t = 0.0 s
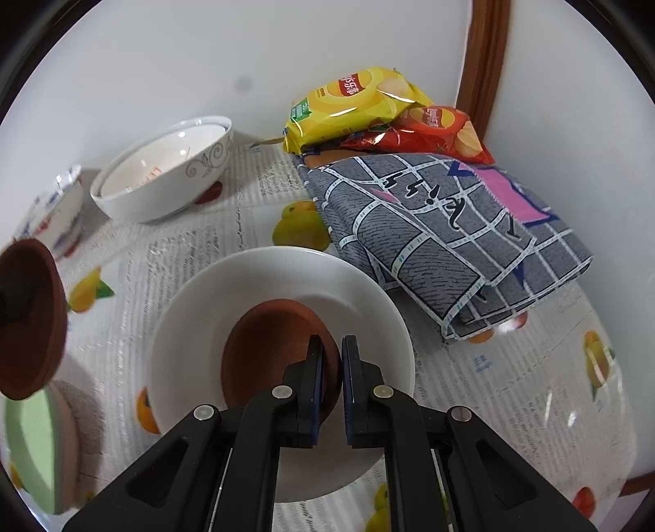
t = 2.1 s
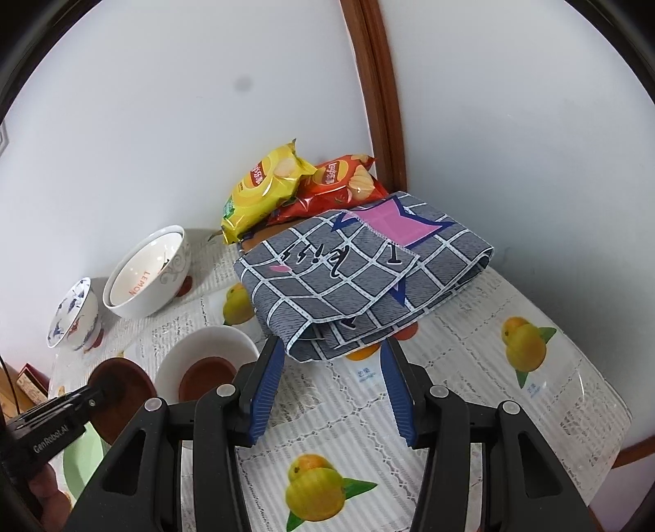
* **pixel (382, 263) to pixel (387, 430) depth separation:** 9.6 cm.
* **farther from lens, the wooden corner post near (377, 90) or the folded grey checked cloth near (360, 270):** The wooden corner post.
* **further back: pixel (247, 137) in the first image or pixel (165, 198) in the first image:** Pixel (247, 137) in the first image.
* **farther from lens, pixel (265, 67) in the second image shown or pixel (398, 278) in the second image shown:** Pixel (265, 67) in the second image shown.
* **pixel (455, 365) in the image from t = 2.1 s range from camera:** 21.0 cm.
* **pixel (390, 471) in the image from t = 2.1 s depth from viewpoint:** 15.9 cm.
